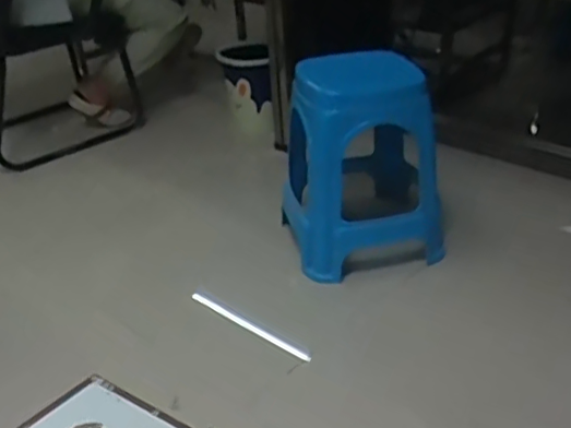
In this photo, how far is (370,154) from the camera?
161.1cm

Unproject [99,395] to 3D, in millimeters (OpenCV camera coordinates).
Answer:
(-121, 118, 432)

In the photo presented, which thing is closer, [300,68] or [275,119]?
[300,68]

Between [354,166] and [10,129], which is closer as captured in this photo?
[354,166]

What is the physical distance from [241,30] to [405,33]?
849mm

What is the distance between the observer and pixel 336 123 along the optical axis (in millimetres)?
1400

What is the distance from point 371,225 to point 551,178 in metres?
0.67

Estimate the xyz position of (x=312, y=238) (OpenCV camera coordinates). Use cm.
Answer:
(6.1, 5.5, 146.2)

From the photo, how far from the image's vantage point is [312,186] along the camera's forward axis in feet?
4.73

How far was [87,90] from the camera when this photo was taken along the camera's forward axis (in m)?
2.27

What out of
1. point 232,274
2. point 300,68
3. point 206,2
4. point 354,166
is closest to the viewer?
point 300,68

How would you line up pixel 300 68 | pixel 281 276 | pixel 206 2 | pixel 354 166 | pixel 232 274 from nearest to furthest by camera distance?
pixel 300 68
pixel 354 166
pixel 281 276
pixel 232 274
pixel 206 2

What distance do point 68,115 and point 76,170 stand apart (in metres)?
0.19

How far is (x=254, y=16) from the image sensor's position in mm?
2715

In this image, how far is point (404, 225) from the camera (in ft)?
4.74

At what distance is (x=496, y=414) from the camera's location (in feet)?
6.63

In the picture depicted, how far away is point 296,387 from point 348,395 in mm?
183

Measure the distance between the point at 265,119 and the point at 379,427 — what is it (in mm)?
1085

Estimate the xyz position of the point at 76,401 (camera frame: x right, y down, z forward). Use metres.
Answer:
(-0.134, 0.121, 0.427)

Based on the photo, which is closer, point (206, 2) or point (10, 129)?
point (10, 129)

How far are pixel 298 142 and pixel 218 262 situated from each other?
0.62 metres

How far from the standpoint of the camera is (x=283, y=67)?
77.38 inches

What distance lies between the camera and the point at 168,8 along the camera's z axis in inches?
85.46
